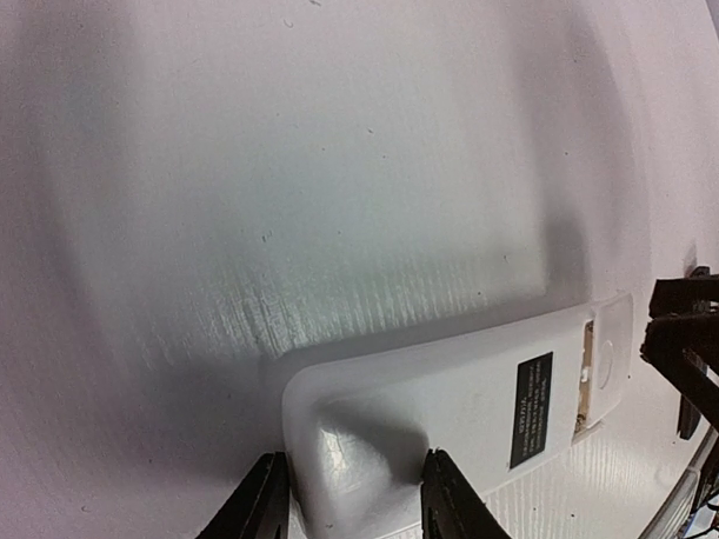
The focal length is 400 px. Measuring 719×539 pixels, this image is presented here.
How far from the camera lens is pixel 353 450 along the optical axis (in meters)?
0.085

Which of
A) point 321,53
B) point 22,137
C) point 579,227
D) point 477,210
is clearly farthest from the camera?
point 579,227

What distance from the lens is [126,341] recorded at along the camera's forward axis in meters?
0.078

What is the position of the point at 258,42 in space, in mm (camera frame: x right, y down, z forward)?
(-25, -56, 86)

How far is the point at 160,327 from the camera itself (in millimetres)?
81

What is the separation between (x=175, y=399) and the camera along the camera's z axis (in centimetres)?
8.4

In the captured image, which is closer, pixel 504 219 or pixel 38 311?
pixel 38 311

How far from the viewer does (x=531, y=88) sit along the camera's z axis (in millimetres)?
130

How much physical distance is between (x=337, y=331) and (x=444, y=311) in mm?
34

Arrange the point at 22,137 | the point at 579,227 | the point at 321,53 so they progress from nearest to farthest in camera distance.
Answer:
the point at 22,137 → the point at 321,53 → the point at 579,227

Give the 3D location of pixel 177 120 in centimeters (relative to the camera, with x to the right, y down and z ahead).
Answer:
(-4.1, -3.3, 8.0)

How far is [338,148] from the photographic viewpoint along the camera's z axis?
0.098m

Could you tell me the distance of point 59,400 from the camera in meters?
0.071

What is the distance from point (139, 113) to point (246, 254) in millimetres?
41

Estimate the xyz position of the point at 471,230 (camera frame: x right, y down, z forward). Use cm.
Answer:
(3.4, -1.2, 11.9)

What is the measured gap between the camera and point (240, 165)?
8.7cm

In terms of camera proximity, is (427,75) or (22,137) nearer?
(22,137)

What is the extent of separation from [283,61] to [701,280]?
187 millimetres

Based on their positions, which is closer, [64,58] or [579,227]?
[64,58]

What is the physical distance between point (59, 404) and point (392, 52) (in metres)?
0.126

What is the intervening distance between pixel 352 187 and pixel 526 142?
72mm

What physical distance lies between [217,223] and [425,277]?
2.30 inches

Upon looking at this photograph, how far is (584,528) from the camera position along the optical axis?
18.5 centimetres
